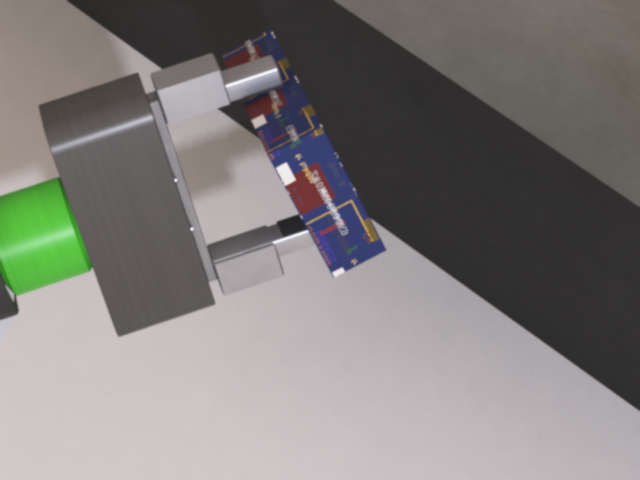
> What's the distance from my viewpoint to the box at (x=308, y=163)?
4.1 ft, roughly.
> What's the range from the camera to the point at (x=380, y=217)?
Around 5.4 ft.
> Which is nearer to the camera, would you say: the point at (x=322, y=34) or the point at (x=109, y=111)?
The point at (x=109, y=111), by the look of it.
